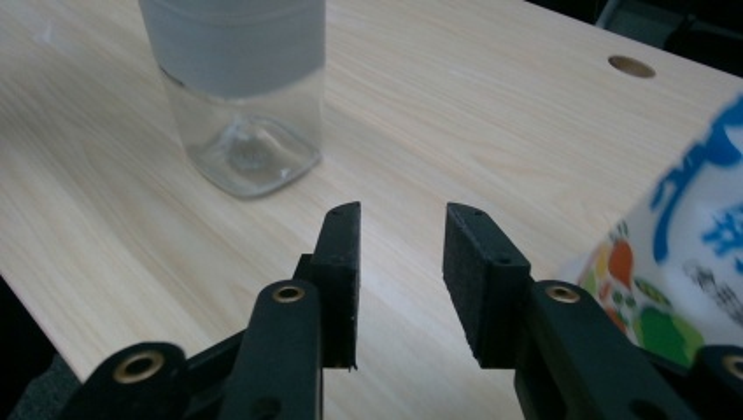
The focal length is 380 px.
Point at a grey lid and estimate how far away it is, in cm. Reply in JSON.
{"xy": [235, 48], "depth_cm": 15.3}
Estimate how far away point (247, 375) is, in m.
0.052
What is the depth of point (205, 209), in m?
0.211
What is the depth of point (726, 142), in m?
0.091
